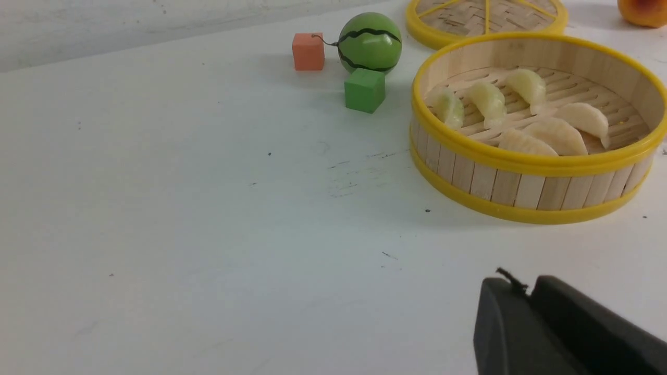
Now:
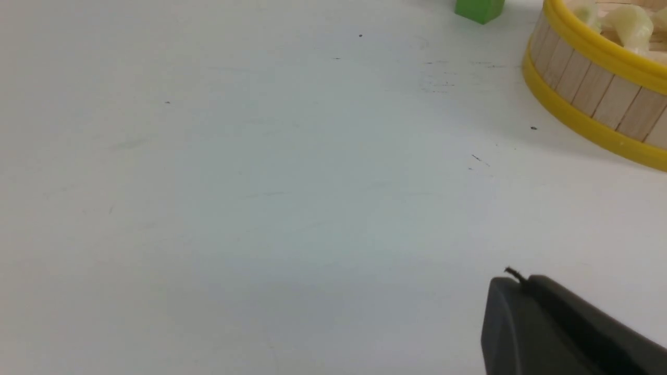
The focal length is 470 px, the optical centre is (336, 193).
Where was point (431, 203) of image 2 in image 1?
[355, 310]
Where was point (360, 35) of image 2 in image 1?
[270, 152]
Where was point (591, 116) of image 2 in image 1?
[469, 193]
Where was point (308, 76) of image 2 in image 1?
[231, 209]
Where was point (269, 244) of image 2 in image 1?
out of view
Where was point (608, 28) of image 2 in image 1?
[469, 104]
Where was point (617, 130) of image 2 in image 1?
[491, 200]
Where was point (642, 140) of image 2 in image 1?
[512, 205]
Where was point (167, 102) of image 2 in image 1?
[111, 271]
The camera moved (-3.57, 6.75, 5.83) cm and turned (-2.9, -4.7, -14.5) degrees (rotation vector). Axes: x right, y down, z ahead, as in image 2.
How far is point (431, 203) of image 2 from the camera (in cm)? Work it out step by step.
Match in image 1: (355, 310)
Lens distortion: small
Without the rotation = (355, 310) rotated by (2.9, 4.7, 14.5) degrees = (366, 292)
Parallax in y = 292 - 203 = 89 px
Pixels from centre = 292 - 193 = 99 px
Depth = (focal length · move down - pixels from centre · move ahead) / parallax = (470 · 6.75 - 99 · 5.83) / 89 = (3172.5 - 577.17) / 89 = 2595.33 / 89 = 29.2 cm
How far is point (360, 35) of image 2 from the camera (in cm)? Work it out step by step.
Match in image 1: (270, 152)
Lens distortion: small
Without the rotation = (270, 152) rotated by (2.9, 4.7, 14.5) degrees = (324, 118)
Parallax in y = 118 - 35 = 83 px
Pixels from centre = 118 - 193 = -75 px
Depth = (focal length · move down - pixels from centre · move ahead) / parallax = (470 · 6.75 - (-75) · 5.83) / 83 = (3172.5 - (-437.25)) / 83 = 3609.75 / 83 = 43.5 cm
